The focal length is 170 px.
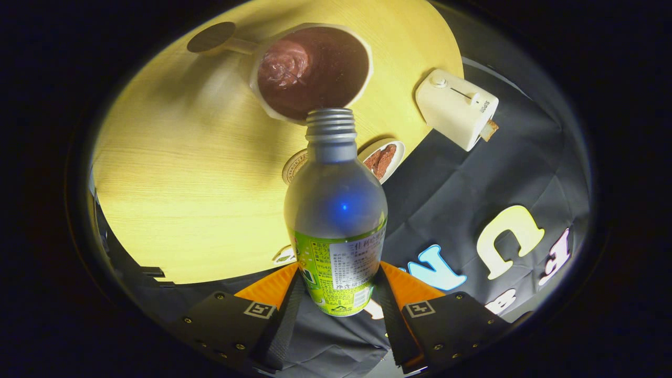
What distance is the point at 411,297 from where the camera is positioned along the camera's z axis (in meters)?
0.080

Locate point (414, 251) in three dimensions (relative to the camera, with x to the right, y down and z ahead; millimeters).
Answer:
(293, 250, 601)

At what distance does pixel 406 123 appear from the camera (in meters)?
0.398

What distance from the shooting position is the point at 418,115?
0.395m

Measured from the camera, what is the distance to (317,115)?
0.077m

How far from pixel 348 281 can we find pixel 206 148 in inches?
9.47

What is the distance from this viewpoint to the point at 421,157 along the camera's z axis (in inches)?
23.41

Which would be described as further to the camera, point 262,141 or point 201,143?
point 262,141

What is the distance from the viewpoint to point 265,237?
16.60 inches

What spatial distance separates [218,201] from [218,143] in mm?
125

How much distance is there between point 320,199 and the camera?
0.079 meters

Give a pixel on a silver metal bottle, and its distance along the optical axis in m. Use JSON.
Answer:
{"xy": [336, 210], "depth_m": 0.078}

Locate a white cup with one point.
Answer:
[314, 71]

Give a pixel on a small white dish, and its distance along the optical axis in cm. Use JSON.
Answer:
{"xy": [384, 159], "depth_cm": 44.5}

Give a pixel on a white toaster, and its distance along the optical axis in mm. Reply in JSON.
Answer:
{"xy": [456, 107], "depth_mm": 235}

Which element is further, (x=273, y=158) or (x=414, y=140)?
(x=414, y=140)

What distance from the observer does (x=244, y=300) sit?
68 millimetres

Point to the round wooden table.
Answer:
[184, 174]

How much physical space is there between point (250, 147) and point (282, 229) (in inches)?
11.71

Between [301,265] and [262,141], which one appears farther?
[262,141]

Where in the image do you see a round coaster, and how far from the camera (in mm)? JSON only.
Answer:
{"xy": [294, 165], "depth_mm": 294}

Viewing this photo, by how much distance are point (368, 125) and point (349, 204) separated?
30.6 centimetres

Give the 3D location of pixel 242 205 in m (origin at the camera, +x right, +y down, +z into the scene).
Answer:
(-0.186, 0.020, 0.290)
